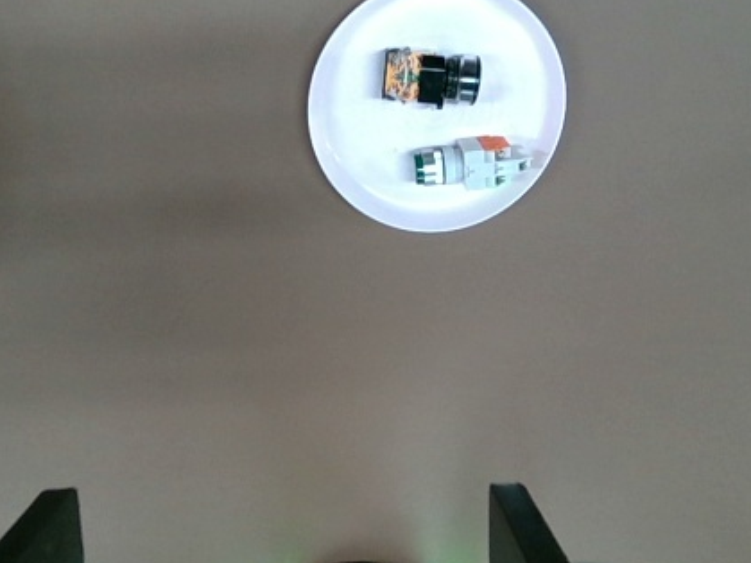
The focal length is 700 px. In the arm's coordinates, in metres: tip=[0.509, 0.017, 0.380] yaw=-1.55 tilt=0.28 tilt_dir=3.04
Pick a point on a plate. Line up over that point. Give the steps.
Plate: at (368, 137)
Going straight down, the gripper lands at: (327, 134)
Gap right in the image ≈ 0.029 m
Gap up in the image ≈ -0.005 m
Image right, in the arm's axes = (cos(yaw), sin(yaw)) = (cos(-1.55), sin(-1.55)) = (0.021, -1.000)
Image up, in the arm's axes = (-sin(yaw), cos(yaw)) = (1.000, 0.021)
Move = gap right * image right + gap up * image up = 0.029 * (0.021, -1.000) + (-0.005) * (1.000, 0.021) = (-0.004, -0.029) m
Goal = tip + move = (0.509, 0.017) + (-0.004, -0.029) = (0.505, -0.012) m
Distance to move = sqrt((-0.004)^2 + (-0.029)^2) = 0.029 m
Lined up already (within 0.02 m)? 0.029 >= 0.02, so no
